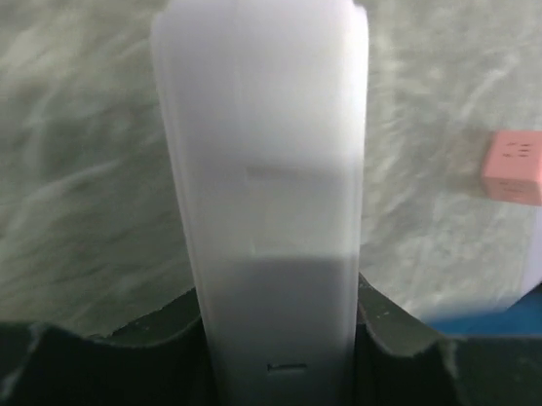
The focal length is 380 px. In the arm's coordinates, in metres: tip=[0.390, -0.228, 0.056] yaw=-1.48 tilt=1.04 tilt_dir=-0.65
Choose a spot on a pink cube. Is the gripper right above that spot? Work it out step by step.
Pink cube: at (521, 165)
Where the gripper would land: (227, 241)
Offset right in the picture ≈ 0.333 m
Offset up in the picture ≈ 0.025 m
Picture right, in the arm's axes = (cos(yaw), sin(yaw)) = (cos(-1.48), sin(-1.48)) = (0.091, -0.996)
Picture up, in the arm's axes = (-sin(yaw), cos(yaw)) = (0.996, 0.091)
Move = offset right × picture right + offset up × picture up = 0.333 × (0.091, -0.996) + 0.025 × (0.996, 0.091) = (0.055, -0.329) m
Goal = tip + move = (0.390, -0.228) + (0.055, -0.329) = (0.445, -0.557) m
Distance to move = √(0.055² + (-0.329)²) = 0.334 m
Lined up (within 0.02 m)? 0.334 ≥ 0.02, so no
